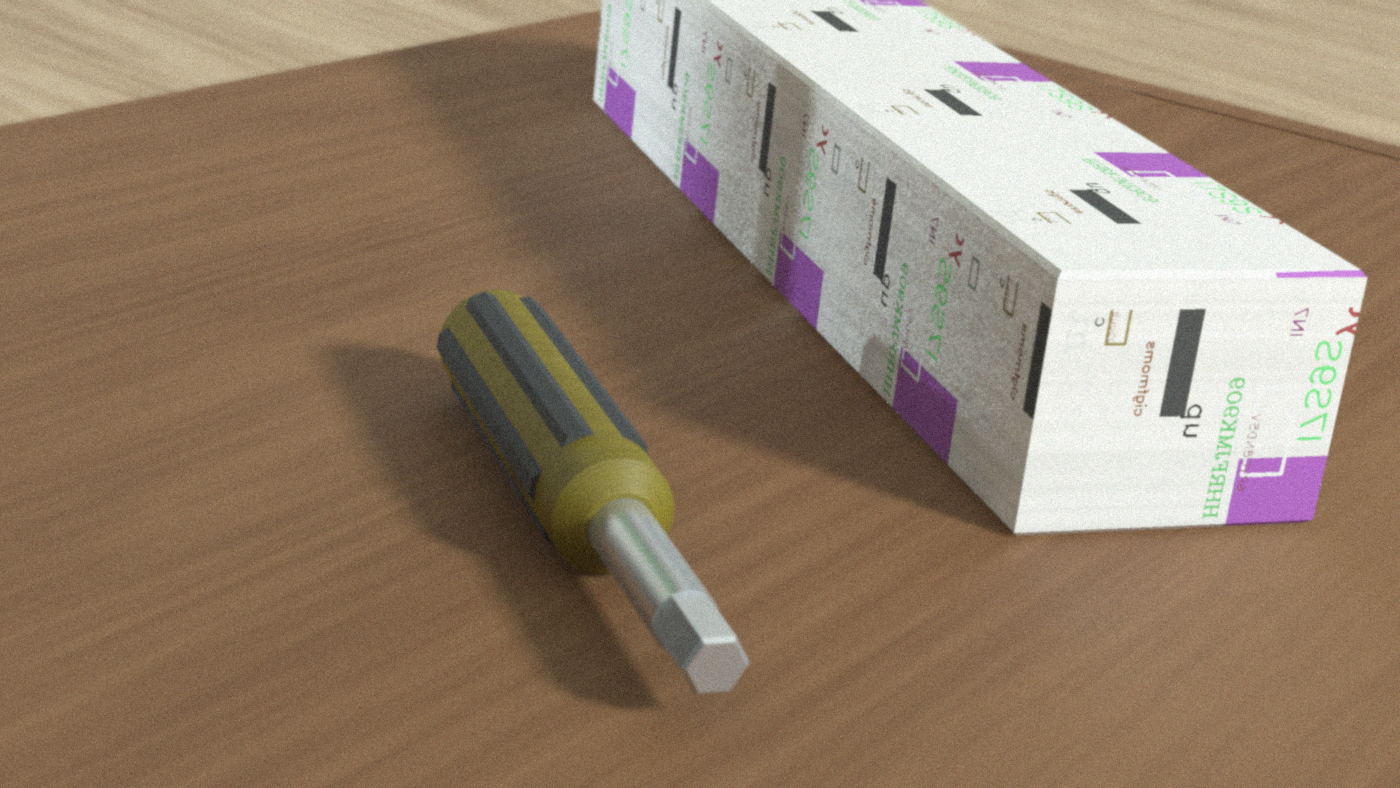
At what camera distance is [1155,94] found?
0.53 metres

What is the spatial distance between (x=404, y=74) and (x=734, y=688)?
252 mm

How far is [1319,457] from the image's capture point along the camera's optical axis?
0.31 meters

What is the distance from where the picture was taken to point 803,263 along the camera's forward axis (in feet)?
1.19

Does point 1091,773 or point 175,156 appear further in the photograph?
point 175,156

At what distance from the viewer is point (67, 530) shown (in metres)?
0.27

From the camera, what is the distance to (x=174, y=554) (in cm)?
26.7

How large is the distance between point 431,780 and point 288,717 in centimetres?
1.8

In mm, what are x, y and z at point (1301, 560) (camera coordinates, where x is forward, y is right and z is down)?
(299, 77, 21)

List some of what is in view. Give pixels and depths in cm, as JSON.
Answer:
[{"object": "box", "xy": [1000, 258], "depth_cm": 29.7}]

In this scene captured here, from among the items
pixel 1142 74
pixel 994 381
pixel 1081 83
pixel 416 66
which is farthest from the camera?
pixel 1142 74

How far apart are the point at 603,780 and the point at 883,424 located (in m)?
0.11

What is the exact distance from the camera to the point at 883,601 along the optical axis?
0.28 m

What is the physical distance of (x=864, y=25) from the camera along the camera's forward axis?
39.9 cm

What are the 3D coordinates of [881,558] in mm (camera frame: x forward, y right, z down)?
(286, 22, 20)

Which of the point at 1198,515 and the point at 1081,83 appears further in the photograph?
the point at 1081,83

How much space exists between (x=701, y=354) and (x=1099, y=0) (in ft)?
4.81

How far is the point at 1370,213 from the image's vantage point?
456mm
